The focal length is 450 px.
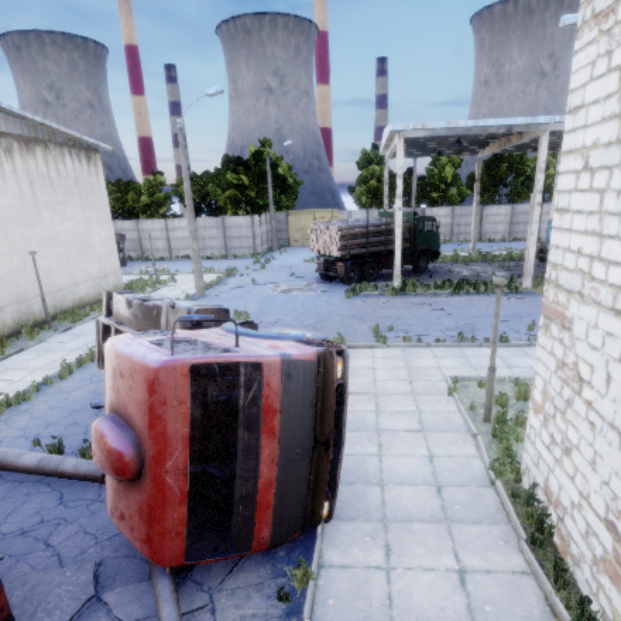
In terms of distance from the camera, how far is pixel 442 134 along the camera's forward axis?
75.4ft

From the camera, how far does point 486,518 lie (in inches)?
273

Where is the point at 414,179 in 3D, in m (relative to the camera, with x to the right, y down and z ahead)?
(10.77, -13.17, 47.89)

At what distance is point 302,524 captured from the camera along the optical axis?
6.79 meters

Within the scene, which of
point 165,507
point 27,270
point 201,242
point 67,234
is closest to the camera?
point 165,507

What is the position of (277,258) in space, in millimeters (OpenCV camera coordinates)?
(-2895, -4401, 41248)

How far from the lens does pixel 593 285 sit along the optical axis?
554cm

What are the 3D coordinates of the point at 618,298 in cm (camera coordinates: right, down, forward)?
(344, -12, 497)

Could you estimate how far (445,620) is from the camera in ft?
17.0

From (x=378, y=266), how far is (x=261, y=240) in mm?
20695

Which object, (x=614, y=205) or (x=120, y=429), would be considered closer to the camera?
(x=614, y=205)

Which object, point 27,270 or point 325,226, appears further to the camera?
point 325,226

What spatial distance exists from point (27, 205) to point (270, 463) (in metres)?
19.8

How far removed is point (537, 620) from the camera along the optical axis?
5104 mm

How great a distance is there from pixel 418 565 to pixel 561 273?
15.3 feet

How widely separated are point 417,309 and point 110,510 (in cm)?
1666

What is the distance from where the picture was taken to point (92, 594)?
226 inches

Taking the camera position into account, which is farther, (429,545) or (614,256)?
(429,545)

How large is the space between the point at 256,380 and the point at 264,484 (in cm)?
148

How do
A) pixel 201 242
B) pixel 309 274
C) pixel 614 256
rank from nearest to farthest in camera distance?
pixel 614 256 → pixel 309 274 → pixel 201 242

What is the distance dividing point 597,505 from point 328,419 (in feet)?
11.8

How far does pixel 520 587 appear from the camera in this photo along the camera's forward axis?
5.58 m

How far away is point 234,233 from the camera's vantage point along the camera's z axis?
1715 inches
